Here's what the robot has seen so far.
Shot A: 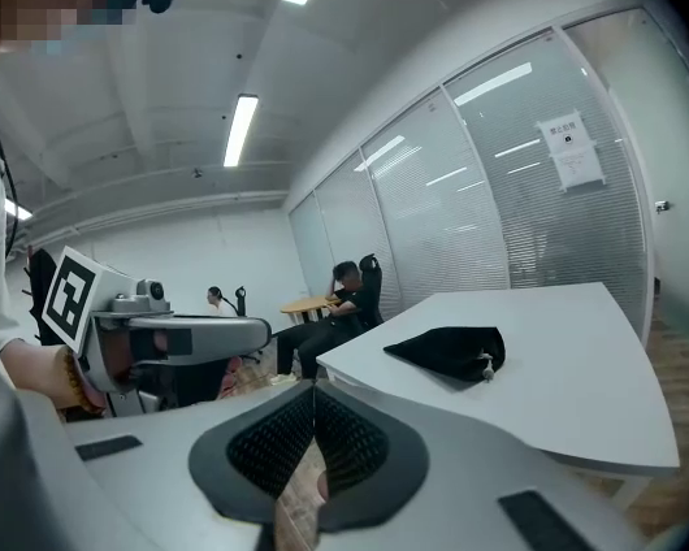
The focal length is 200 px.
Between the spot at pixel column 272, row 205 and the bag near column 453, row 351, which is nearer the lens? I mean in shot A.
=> bag near column 453, row 351
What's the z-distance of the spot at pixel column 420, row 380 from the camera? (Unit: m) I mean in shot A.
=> 0.47
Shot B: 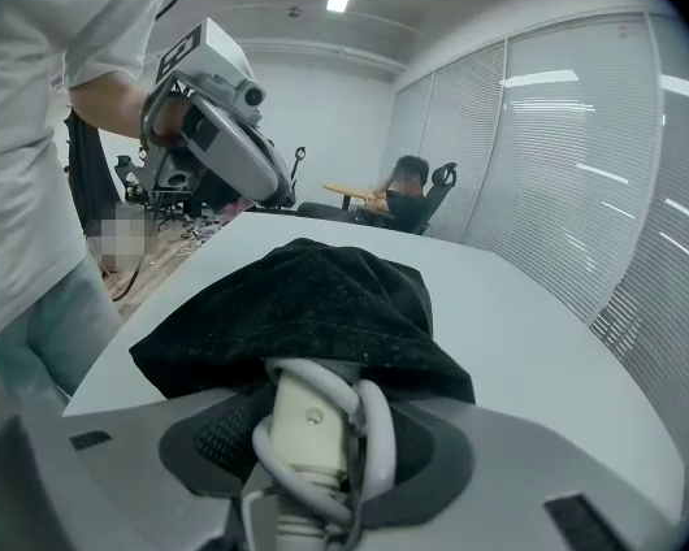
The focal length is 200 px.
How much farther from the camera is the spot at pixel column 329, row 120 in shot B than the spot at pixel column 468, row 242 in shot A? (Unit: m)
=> 1.23
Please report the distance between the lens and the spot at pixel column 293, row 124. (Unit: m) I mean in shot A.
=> 2.77
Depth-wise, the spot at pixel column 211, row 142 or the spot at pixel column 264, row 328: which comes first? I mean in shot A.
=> spot at pixel column 264, row 328
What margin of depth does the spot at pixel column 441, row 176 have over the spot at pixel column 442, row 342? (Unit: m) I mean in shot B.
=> 1.02
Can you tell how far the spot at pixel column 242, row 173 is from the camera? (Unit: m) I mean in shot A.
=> 3.33
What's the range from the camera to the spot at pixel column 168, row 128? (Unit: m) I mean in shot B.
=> 0.11
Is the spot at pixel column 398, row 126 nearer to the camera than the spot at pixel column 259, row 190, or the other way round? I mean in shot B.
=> spot at pixel column 259, row 190
